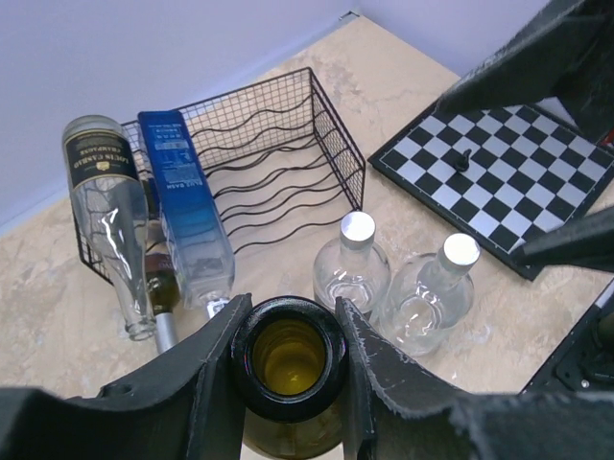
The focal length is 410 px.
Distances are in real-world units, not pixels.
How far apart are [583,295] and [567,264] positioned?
51.6 cm

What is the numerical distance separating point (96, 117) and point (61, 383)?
0.36 m

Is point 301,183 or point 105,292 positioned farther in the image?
point 301,183

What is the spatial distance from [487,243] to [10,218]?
2.531 feet

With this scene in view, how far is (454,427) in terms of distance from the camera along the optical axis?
0.03 metres

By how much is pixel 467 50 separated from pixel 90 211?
2.373 ft

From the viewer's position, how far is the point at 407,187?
0.67 meters

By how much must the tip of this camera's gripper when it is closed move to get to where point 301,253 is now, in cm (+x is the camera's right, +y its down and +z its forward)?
(-0.3, 1.1, 49.3)

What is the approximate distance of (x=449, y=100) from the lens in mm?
215

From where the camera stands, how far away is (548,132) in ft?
2.34

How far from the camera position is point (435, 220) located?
25.96 inches

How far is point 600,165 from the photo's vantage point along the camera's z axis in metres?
0.68

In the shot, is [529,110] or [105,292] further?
[529,110]

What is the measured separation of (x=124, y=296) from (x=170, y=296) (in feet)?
0.34

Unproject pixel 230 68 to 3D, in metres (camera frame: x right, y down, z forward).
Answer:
(-0.150, -0.319, 0.817)

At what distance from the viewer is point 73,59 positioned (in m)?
0.61

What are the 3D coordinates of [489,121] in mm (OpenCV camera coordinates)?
(328, -195, 730)

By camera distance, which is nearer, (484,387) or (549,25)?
(549,25)

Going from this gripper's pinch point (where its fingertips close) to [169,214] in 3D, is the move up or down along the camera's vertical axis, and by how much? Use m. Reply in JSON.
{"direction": "up", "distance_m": 0.044}

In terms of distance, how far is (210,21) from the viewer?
28.42 inches

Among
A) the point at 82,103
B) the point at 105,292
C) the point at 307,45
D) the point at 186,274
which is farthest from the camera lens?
the point at 307,45

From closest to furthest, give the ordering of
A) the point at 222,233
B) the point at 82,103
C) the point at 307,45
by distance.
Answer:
the point at 222,233 < the point at 82,103 < the point at 307,45

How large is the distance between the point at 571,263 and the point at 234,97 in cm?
72.8

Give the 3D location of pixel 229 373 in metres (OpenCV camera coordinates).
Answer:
(-0.015, 0.028, 0.080)

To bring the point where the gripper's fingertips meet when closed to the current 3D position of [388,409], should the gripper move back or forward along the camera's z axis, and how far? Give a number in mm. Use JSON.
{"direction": "back", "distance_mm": 116}

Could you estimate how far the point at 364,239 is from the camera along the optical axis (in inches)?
15.02

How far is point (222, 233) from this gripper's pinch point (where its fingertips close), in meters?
0.35
